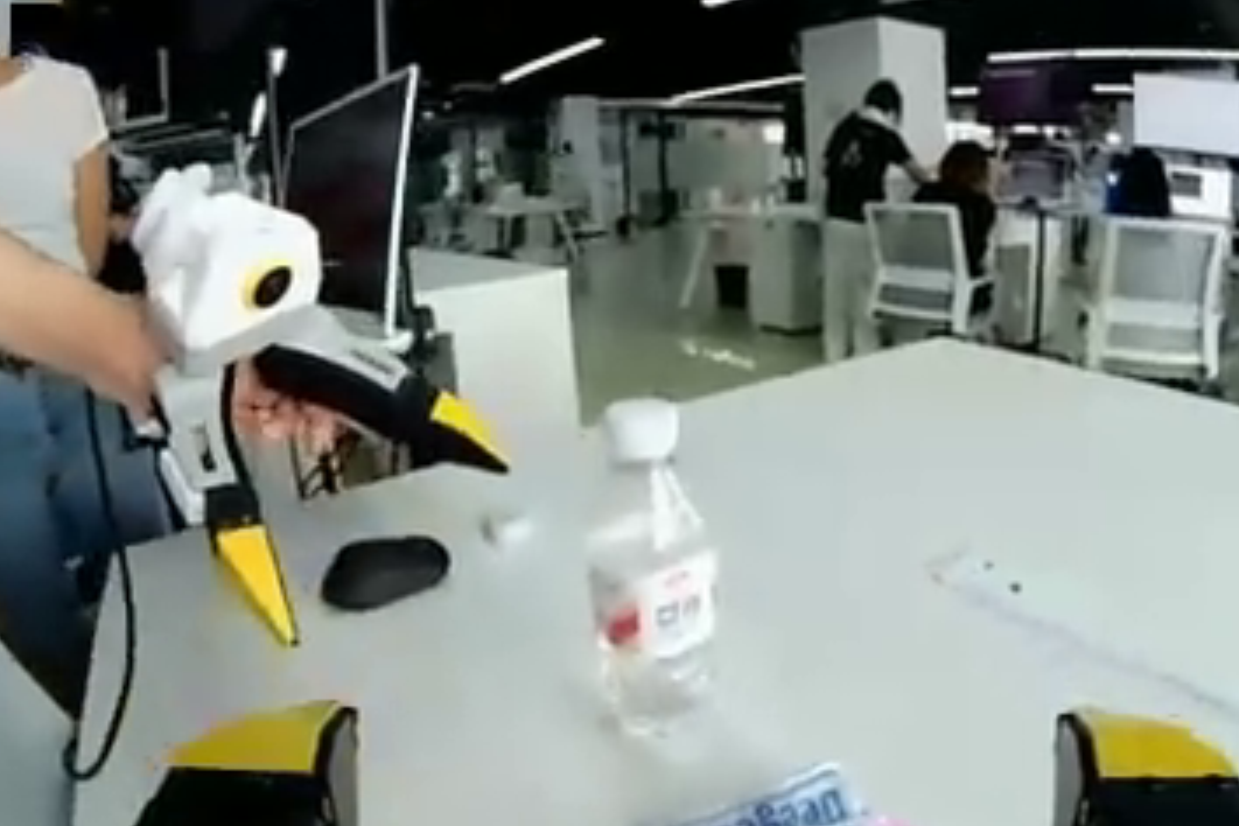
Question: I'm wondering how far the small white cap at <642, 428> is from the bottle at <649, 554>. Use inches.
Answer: 2.2 in

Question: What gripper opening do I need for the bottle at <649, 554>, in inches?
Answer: 2.2 in

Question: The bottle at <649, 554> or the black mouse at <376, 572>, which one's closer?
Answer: The bottle

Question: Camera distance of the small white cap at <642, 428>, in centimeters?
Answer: 30.8 cm

